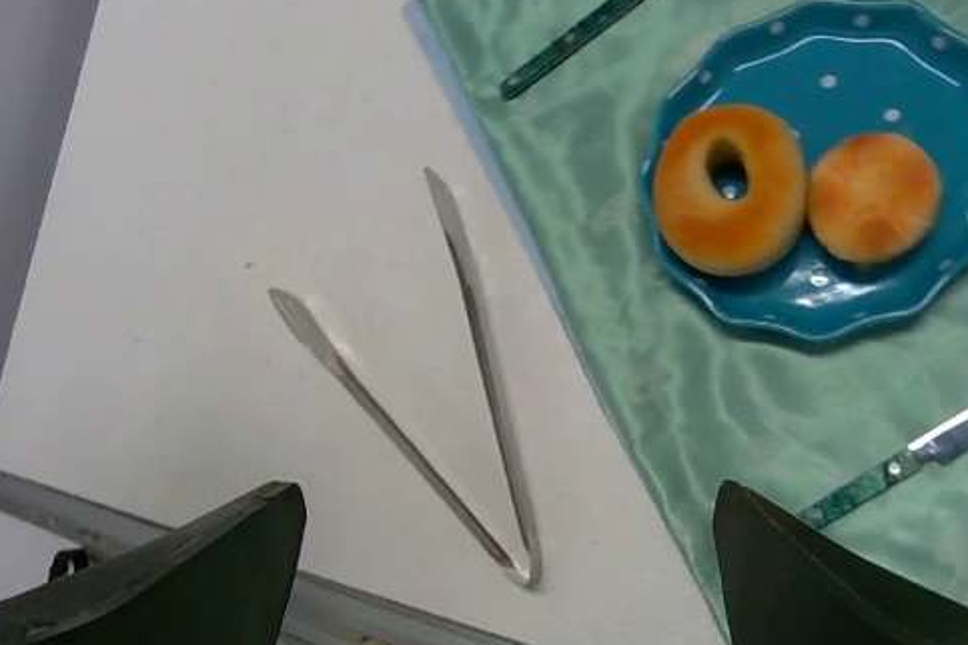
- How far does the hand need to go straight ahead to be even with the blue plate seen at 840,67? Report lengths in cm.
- The blue plate seen at 840,67 is 35.2 centimeters ahead.
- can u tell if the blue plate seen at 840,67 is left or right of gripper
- Pretty sure it's right.
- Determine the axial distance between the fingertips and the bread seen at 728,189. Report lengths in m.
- About 0.287 meters, forward only.
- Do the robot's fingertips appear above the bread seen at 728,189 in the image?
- No.
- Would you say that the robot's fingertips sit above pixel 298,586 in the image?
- Yes.
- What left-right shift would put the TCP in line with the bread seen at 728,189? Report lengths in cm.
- It's 10.7 centimeters right.
